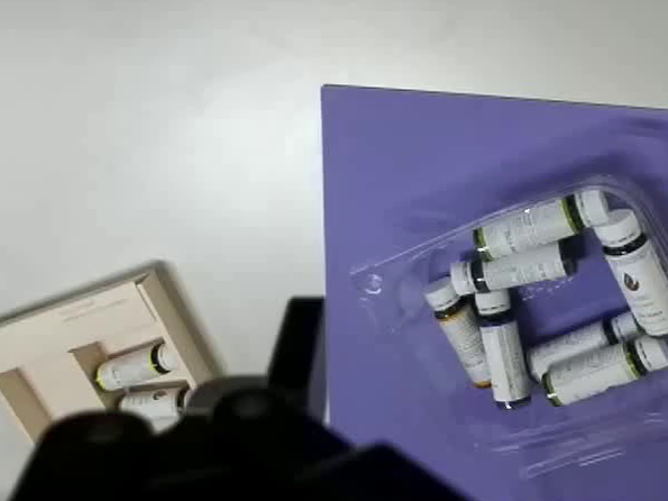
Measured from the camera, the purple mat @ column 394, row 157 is 532 mm away.
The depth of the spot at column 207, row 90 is 554 mm.
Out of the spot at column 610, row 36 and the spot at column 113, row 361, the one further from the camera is the spot at column 113, row 361.
